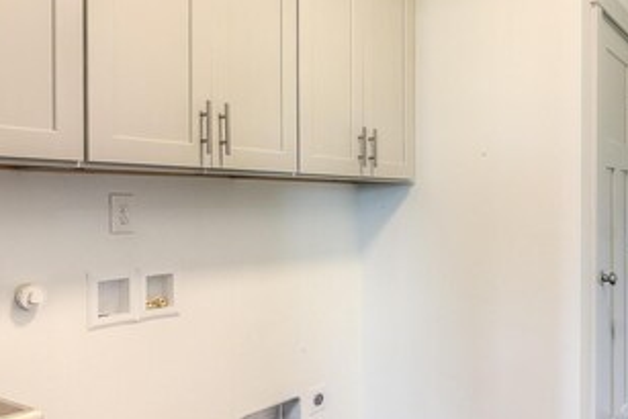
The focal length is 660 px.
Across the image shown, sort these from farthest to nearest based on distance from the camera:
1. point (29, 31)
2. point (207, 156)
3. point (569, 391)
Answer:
point (569, 391), point (207, 156), point (29, 31)

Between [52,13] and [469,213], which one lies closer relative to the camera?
[52,13]

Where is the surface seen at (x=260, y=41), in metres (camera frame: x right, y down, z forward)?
(-0.16, -0.54, 2.16)

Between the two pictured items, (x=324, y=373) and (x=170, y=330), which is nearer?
(x=170, y=330)

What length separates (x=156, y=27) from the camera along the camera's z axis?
1836mm

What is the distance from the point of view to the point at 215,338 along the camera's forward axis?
2440mm

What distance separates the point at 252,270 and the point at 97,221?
68 centimetres

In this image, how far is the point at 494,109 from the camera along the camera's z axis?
107 inches

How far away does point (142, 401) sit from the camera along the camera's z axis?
2.20 m

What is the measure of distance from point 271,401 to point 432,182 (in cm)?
115

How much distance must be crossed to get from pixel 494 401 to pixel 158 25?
1967 millimetres

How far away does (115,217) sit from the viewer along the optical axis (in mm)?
2119

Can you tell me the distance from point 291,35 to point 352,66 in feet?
1.24

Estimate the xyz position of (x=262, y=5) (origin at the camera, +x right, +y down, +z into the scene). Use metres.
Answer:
(-0.16, -0.66, 2.17)

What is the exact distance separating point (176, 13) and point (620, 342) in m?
2.43

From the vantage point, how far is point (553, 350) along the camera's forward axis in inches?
101

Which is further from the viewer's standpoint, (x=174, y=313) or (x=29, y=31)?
(x=174, y=313)

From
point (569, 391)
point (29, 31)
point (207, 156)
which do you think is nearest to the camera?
point (29, 31)

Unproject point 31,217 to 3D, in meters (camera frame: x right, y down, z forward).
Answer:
(-0.78, 0.02, 1.93)

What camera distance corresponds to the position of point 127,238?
2.16m

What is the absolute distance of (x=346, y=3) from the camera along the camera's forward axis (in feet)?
8.32

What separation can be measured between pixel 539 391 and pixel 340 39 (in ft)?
5.24

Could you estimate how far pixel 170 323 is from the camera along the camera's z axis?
2.28 meters
